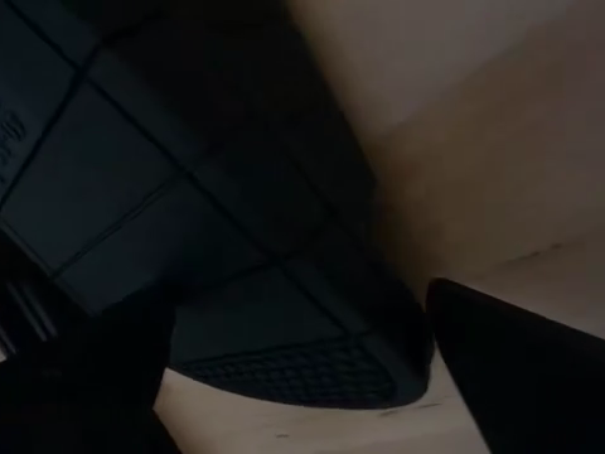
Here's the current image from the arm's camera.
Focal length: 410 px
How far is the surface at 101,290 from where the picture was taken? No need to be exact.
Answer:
11 cm.
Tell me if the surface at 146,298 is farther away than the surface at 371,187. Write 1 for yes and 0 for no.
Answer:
0
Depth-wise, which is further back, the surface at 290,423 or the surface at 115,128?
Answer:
The surface at 290,423.
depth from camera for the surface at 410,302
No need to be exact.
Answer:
10 cm.
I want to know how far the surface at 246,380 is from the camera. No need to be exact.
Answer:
12 cm.
